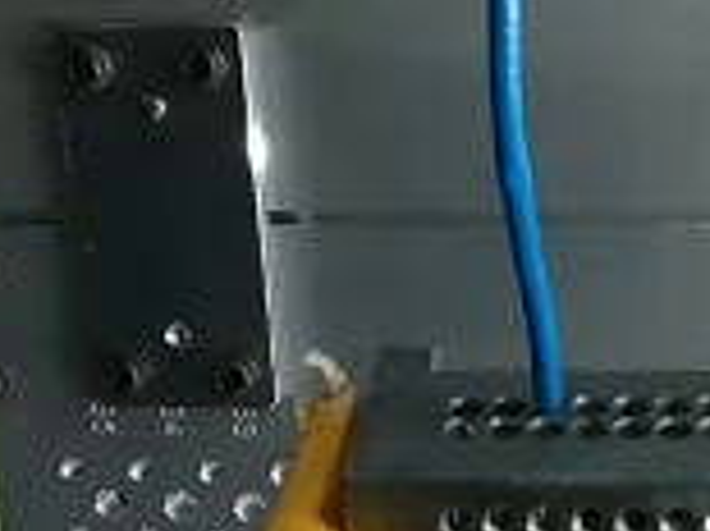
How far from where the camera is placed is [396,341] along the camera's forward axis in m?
0.356

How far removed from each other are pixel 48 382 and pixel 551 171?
15.0 centimetres

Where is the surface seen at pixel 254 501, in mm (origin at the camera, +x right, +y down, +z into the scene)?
(-27, 64, 382)

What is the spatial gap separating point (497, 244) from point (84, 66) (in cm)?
11.2

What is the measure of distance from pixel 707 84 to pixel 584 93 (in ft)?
0.097

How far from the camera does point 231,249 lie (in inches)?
14.12

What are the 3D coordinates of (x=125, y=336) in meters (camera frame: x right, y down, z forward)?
(-0.059, 0.019, 0.375)

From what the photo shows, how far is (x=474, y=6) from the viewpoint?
0.328m

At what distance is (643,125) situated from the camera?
0.323 meters

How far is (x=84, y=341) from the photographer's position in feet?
1.249

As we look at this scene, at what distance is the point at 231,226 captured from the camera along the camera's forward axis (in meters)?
0.357

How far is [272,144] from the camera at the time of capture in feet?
1.157

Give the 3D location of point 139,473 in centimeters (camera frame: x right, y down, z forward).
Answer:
(-5.8, 5.7, 38.9)

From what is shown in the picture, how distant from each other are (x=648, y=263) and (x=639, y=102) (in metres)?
0.040

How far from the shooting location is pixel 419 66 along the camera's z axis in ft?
1.103

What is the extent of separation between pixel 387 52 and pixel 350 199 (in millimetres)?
38

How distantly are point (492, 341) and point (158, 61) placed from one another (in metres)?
0.108

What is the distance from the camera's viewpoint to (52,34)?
0.362 metres
